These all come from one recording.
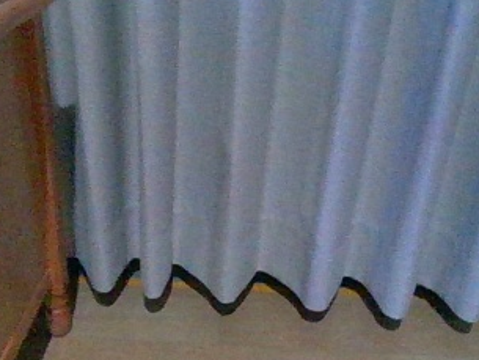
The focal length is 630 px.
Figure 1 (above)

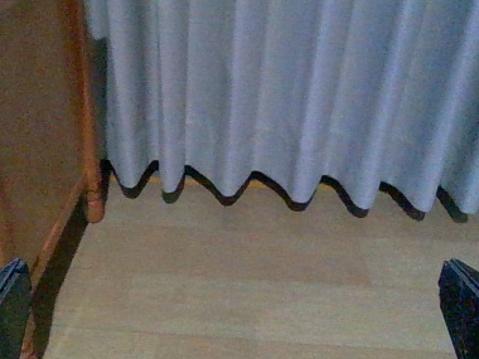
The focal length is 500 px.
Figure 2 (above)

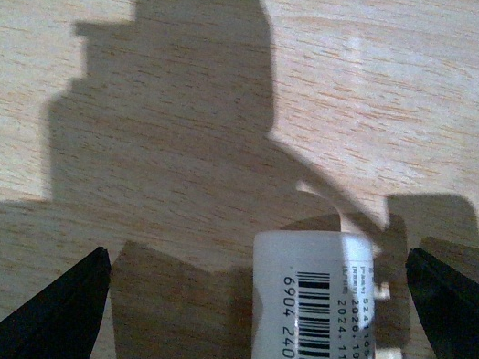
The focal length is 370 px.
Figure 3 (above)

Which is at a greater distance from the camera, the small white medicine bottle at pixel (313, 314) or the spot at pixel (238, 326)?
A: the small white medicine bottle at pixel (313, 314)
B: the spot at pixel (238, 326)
B
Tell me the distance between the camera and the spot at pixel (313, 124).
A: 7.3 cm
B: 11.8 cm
B
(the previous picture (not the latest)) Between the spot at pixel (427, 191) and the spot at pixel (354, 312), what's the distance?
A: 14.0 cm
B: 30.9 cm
B
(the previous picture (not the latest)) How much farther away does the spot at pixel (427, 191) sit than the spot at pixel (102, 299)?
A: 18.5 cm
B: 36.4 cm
A
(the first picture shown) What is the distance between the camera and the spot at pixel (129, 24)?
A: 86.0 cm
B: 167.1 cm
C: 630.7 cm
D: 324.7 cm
A
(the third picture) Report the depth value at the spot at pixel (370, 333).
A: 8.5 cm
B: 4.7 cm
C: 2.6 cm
A
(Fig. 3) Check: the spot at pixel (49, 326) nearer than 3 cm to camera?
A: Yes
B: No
B
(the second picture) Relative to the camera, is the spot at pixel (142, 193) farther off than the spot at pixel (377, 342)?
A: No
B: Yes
B
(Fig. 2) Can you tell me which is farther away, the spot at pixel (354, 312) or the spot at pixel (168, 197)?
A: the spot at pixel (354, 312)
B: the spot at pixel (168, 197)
B
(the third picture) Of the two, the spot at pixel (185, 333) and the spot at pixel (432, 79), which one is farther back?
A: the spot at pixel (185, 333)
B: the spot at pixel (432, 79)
B
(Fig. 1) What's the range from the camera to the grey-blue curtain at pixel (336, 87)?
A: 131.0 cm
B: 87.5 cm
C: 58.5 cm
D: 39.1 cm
B
